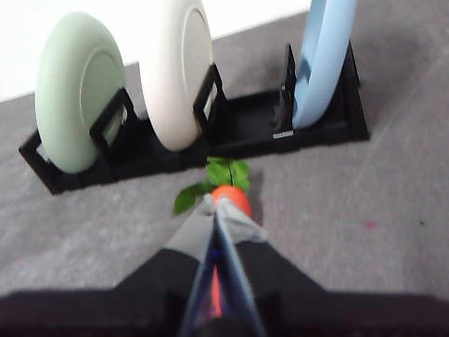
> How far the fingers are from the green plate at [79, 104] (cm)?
36.6 centimetres
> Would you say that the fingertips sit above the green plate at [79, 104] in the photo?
no
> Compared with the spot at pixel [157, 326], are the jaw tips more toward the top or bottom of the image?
top
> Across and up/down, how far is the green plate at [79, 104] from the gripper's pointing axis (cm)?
15.0 centimetres to the left, 7.0 centimetres down
